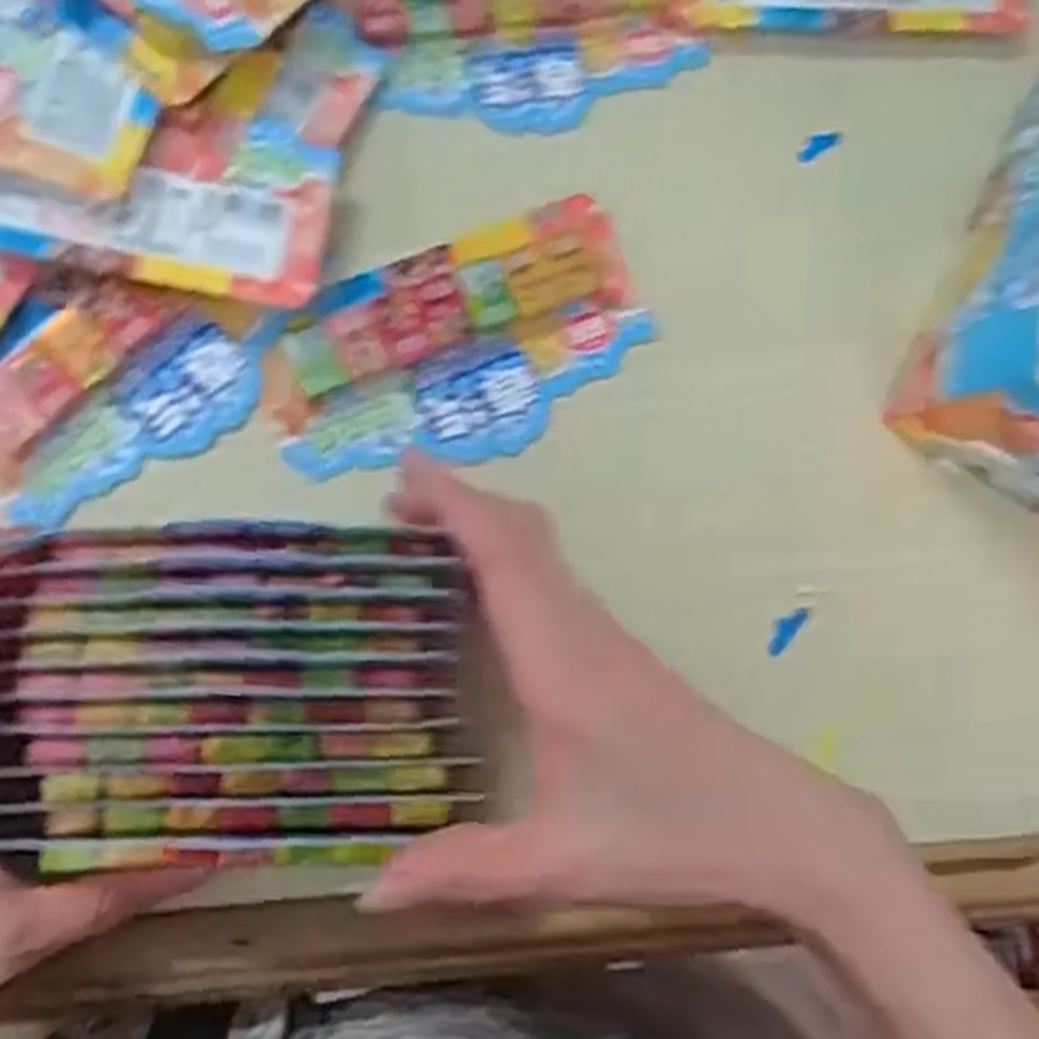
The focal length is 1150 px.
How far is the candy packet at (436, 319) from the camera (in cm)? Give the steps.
Edges: (281, 451), (648, 311)
Actual size ≈ 14.3 cm
Apparent size = √((648 - 281)² + (451 - 311)²) = 393 px
Depth = focal length · actual size / apparent size = 1150 · 14.3 / 393 = 41.8 cm
